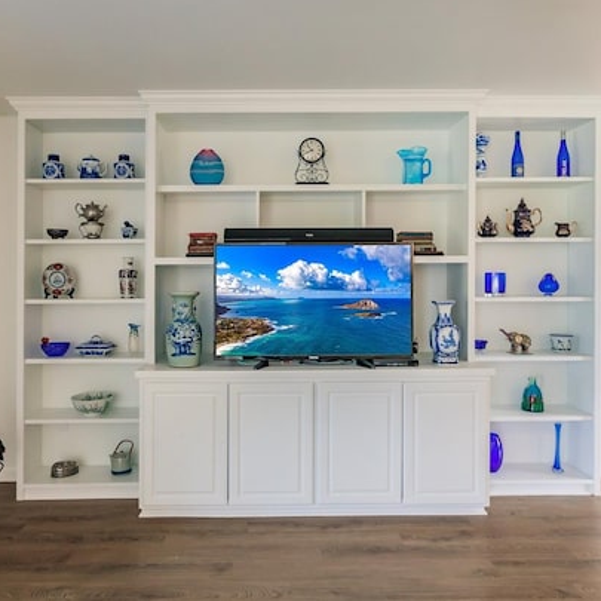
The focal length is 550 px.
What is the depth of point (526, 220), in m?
3.40
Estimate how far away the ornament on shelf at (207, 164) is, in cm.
331.8
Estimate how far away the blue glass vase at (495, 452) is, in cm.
337.7
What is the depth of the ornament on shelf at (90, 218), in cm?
339.6
